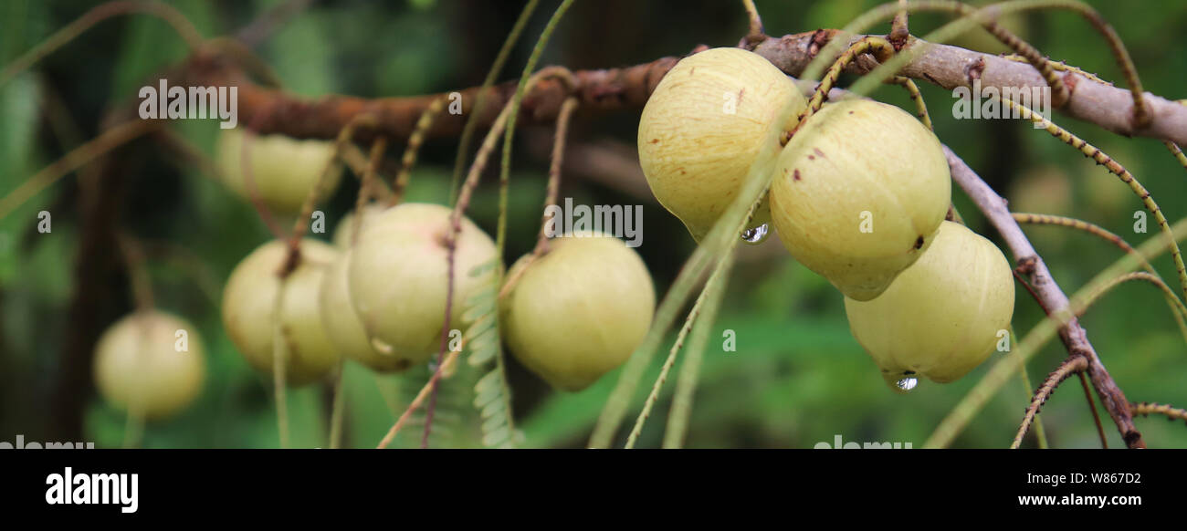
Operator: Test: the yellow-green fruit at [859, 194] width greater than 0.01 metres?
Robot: Yes.
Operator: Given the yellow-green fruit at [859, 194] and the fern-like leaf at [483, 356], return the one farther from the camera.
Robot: The fern-like leaf.
